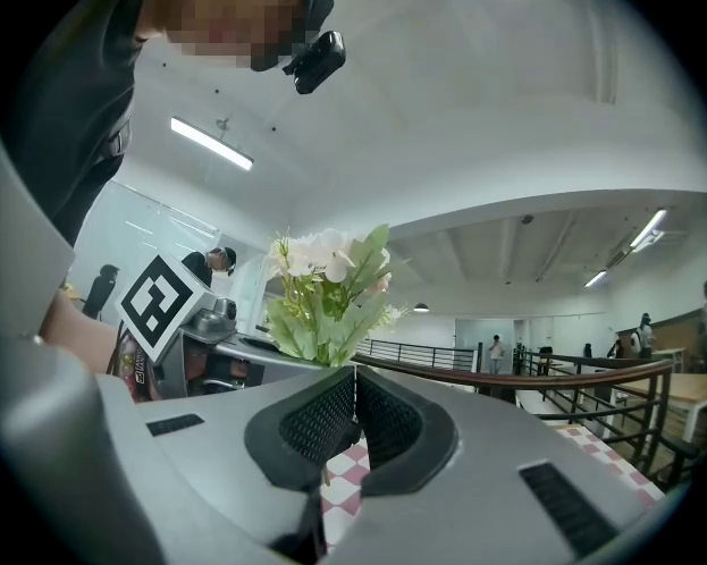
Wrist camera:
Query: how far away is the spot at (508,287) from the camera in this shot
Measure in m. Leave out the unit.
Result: 4.08
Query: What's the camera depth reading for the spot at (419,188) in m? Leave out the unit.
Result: 1.43
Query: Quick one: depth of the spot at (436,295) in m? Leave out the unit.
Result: 5.41
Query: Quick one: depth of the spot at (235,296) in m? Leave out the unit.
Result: 3.15
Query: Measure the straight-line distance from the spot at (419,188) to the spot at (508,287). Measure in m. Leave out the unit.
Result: 4.94
